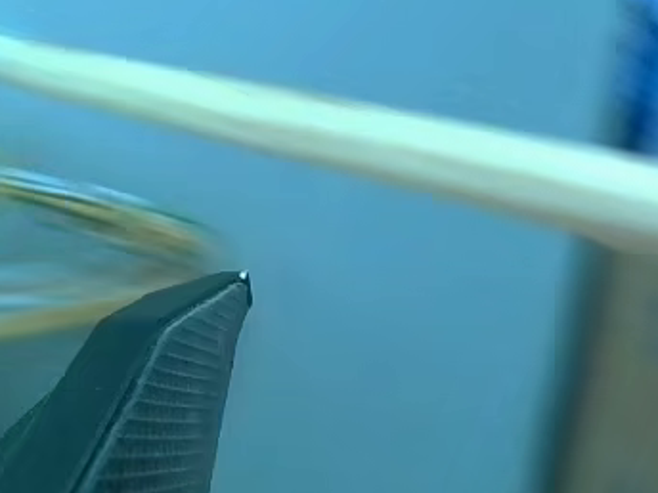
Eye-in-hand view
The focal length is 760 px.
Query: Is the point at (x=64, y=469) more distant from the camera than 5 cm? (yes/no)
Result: Yes.
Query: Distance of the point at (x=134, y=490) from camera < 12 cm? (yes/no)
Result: Yes.
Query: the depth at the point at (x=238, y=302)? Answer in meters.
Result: 0.105
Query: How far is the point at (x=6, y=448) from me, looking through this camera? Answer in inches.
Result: 2.8
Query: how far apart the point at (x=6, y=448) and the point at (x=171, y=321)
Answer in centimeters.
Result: 1.9
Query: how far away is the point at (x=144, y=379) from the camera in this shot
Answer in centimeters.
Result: 7.4
